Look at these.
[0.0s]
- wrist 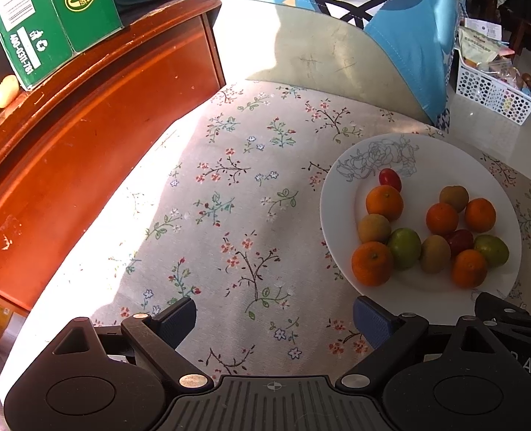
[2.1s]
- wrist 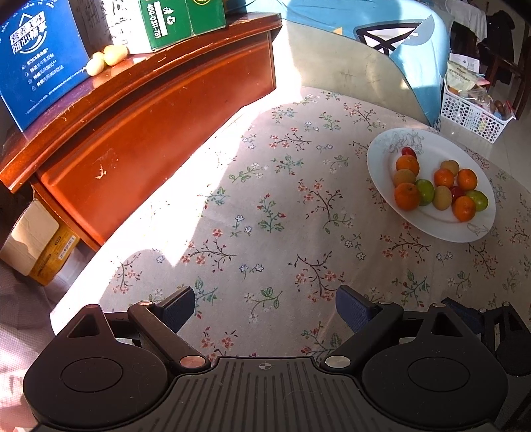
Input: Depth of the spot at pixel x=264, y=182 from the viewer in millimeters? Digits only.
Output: 310
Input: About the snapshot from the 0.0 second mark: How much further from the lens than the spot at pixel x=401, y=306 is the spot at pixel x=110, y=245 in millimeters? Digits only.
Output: 89
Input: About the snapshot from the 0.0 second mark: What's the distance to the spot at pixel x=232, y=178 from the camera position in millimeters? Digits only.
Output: 292
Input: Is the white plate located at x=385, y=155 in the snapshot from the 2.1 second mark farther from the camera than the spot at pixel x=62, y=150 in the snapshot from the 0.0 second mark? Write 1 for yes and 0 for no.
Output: 1
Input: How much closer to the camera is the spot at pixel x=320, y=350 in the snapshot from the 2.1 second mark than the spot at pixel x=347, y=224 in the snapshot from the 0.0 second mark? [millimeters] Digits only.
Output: 34
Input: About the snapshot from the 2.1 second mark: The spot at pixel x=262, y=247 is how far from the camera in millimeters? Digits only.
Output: 259
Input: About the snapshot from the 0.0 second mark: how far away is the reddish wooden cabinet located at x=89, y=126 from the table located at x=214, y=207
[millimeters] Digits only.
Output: 176
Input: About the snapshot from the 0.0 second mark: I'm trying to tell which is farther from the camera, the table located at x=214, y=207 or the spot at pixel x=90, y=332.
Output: table located at x=214, y=207
